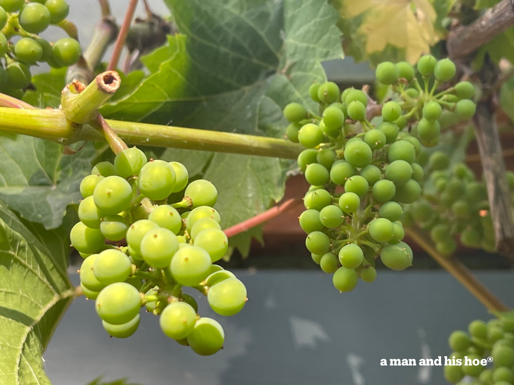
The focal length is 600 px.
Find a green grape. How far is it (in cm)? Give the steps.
Location: (118, 303)
Endpoints: (96, 312), (139, 294)
Size in pixels = √((139 − 96)² + (312 − 294)²) = 47 px
True size ≈ 1.2 cm
Depth = focal length × true size / size in pixels = 600 × 1.2 / 47 = 15.3 cm
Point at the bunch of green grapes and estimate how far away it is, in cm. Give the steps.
Location: (359, 173)
Endpoints: (345, 290), (380, 64)
Size in pixels = √((380 − 345)² + (290 − 64)²) = 229 px
True size ≈ 7.8 cm
Depth = focal length × true size / size in pixels = 600 × 7.8 / 229 = 20.4 cm
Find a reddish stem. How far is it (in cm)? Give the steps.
Location: (263, 216)
Endpoints: (226, 234), (301, 199)
Size in pixels = √((301 − 226)² + (234 − 199)²) = 83 px
True size ≈ 3.6 cm
Depth = focal length × true size / size in pixels = 600 × 3.6 / 83 = 26.0 cm
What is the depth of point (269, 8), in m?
0.272
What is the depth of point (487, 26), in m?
0.259
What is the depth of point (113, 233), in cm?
16.2
